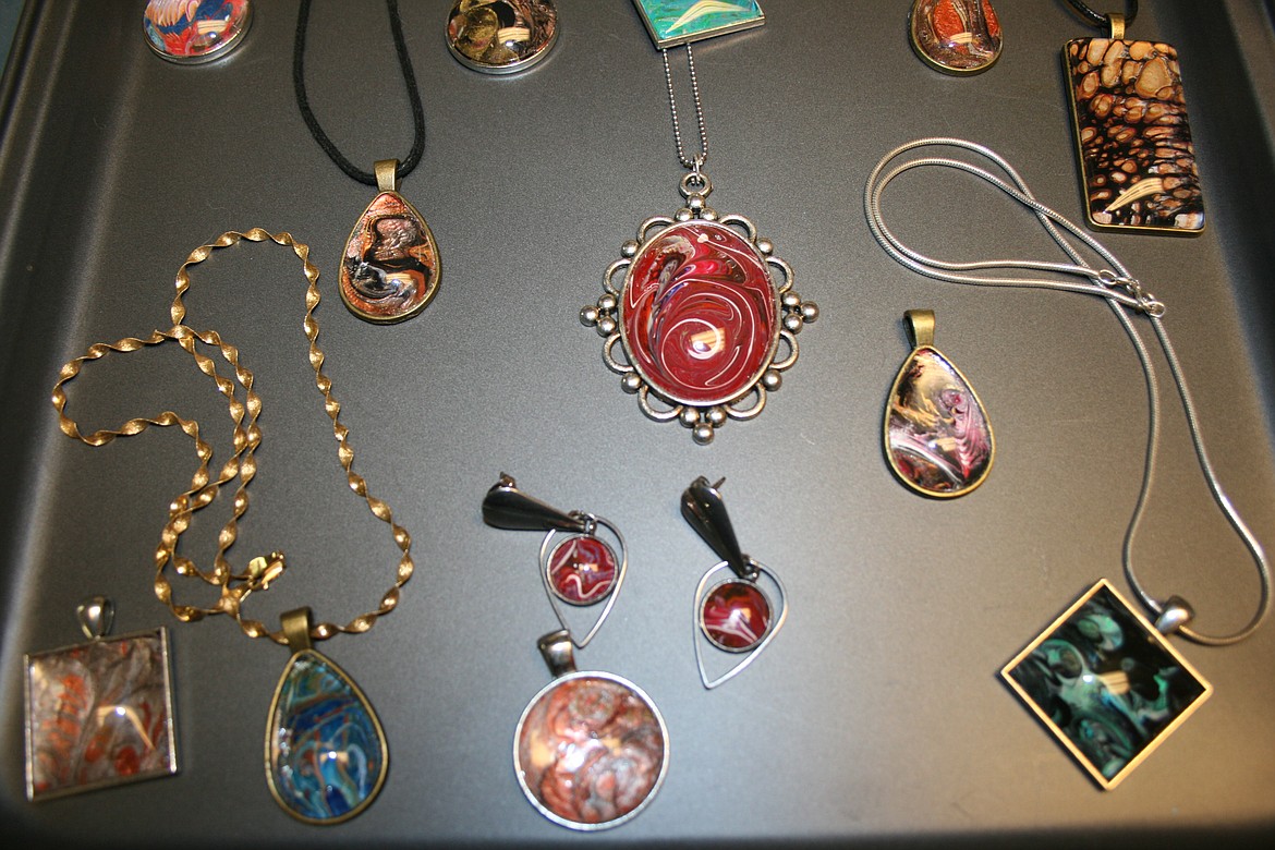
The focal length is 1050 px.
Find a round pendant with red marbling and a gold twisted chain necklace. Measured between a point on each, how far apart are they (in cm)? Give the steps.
Round pendant with red marbling: at (699, 314), depth ≈ 25.1 cm
Gold twisted chain necklace: at (237, 585), depth ≈ 23.5 cm
Difference in the image plane ≈ 12.1 cm
Depth difference = 25.1 - 23.5 = 1.6 cm
Straight-line distance = √(difference in the image plane² + depth difference²) = √(12.1² + 1.6²) = 12.2 cm
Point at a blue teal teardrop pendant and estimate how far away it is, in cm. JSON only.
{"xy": [322, 736], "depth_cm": 22.0}
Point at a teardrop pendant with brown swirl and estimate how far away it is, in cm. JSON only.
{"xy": [936, 421], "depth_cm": 24.0}
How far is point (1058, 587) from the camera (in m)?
0.233
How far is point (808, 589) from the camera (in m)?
0.233
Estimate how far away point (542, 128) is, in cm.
27.2
